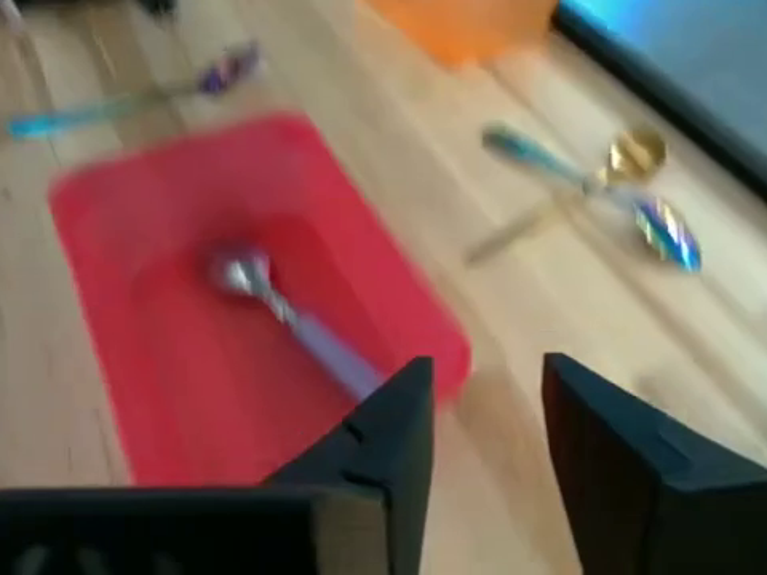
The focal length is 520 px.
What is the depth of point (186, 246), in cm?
30.1
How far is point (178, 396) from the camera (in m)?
0.25
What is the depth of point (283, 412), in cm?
25.1
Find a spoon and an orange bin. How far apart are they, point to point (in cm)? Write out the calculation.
Spoon: at (224, 74), depth ≈ 38.4 cm
Orange bin: at (465, 31), depth ≈ 39.8 cm
Gap across the image ≈ 18.5 cm
Depth gap = 39.8 − 38.4 = 1.4 cm
Straight-line distance = √(gap across the image² + depth gap²) = √(18.5² + 1.4²) = 18.6 cm
